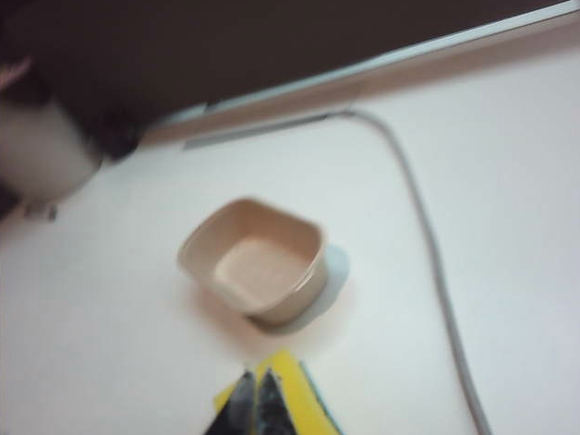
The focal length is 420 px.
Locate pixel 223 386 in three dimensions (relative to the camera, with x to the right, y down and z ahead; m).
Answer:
(-0.057, 0.146, 0.365)

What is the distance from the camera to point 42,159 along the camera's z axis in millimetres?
901

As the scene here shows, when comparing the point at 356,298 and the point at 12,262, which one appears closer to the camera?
the point at 356,298

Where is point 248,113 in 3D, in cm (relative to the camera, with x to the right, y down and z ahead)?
(-7.9, -20.0, 80.7)

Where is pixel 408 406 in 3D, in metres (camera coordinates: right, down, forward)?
(0.080, 0.127, 0.282)

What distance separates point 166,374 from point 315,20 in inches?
21.53

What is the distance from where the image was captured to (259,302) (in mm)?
416

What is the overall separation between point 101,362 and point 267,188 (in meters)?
0.286

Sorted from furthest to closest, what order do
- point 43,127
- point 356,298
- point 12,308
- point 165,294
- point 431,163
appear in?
point 43,127, point 12,308, point 165,294, point 431,163, point 356,298

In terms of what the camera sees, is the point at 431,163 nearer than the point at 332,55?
Yes

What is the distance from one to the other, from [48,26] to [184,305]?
75.1 centimetres

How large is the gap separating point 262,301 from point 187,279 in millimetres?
133

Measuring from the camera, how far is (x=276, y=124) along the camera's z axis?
2.328 feet

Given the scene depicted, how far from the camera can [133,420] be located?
38.6 centimetres

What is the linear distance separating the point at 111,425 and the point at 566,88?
55.8cm

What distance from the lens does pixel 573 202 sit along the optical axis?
1.089 feet

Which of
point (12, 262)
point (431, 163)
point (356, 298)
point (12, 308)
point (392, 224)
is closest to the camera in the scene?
point (356, 298)

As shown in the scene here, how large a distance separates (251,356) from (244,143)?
425mm

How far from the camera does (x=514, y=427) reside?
0.805ft

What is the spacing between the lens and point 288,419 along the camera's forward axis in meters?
0.081

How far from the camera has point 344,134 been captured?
1.897 ft

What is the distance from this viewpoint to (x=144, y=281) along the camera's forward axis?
0.547 metres

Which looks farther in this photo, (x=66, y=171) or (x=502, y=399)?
(x=66, y=171)
